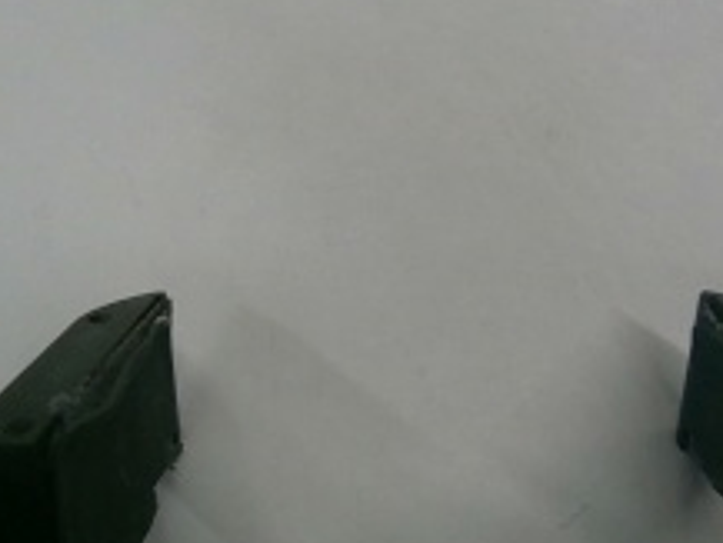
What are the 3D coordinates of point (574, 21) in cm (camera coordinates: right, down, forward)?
(3.8, -4.4, 13.0)

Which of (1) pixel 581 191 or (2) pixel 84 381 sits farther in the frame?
(1) pixel 581 191

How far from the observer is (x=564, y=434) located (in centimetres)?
11.1

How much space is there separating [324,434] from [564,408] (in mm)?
38

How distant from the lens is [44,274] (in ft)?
0.39

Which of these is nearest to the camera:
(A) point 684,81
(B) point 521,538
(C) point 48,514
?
(C) point 48,514

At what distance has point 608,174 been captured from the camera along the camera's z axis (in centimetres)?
12.2

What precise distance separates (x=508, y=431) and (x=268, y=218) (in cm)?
5.1

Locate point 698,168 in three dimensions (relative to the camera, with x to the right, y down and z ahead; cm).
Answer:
(5.7, -1.7, 12.2)

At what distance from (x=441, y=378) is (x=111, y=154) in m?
0.07

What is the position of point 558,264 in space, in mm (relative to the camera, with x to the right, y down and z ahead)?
(32, -1, 118)

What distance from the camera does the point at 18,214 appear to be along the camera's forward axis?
0.12 meters

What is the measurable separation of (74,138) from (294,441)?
0.208ft

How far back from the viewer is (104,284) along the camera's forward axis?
0.12m

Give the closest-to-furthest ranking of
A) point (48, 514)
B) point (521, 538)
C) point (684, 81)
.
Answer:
point (48, 514), point (521, 538), point (684, 81)

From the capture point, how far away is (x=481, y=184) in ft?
0.40

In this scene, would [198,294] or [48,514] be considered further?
[198,294]

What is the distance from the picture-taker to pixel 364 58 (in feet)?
0.42

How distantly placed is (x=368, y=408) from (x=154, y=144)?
0.186 ft

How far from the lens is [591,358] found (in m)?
0.12

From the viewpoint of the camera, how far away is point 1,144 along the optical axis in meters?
0.12

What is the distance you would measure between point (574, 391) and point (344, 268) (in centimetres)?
4.1
